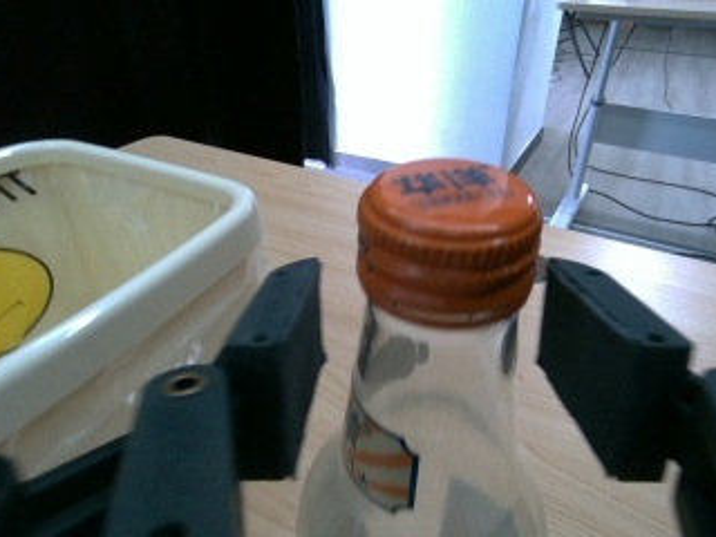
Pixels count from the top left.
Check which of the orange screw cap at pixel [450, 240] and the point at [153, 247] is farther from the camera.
the point at [153, 247]

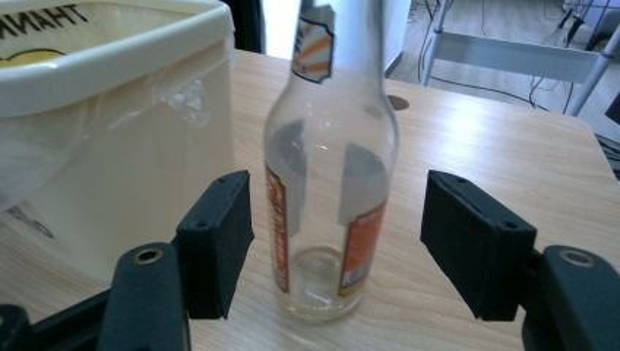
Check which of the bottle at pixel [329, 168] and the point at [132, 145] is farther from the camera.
the point at [132, 145]

